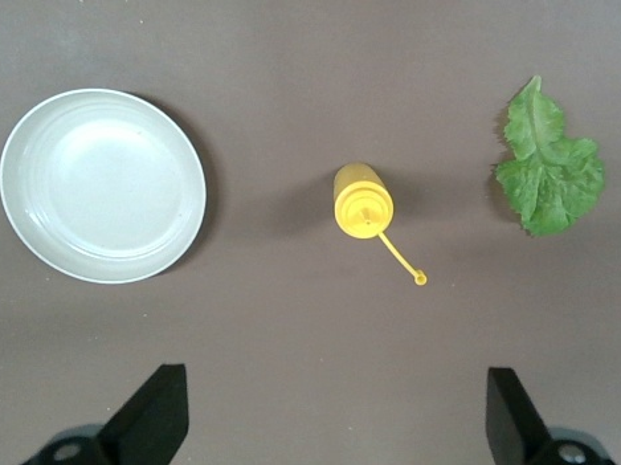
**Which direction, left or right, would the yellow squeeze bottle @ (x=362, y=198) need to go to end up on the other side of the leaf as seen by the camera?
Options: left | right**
right

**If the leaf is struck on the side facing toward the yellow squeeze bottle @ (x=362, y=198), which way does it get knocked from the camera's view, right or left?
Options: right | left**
right

